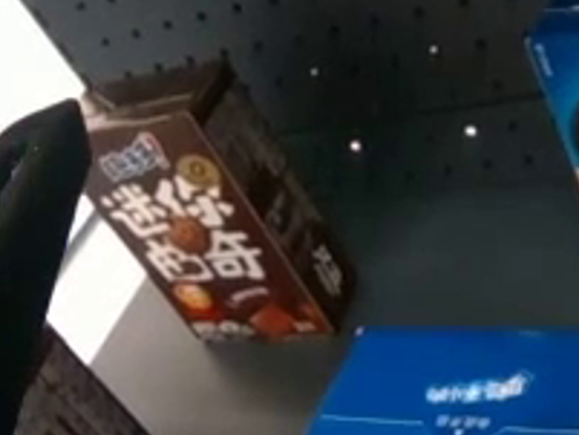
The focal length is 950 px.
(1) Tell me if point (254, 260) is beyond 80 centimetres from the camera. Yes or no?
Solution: no
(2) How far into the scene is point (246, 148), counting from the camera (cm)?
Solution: 44.6
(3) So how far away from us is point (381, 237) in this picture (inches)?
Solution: 20.7
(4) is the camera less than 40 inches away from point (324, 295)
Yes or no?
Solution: yes
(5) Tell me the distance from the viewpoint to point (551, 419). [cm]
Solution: 22.4
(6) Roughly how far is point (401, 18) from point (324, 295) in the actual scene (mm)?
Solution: 145
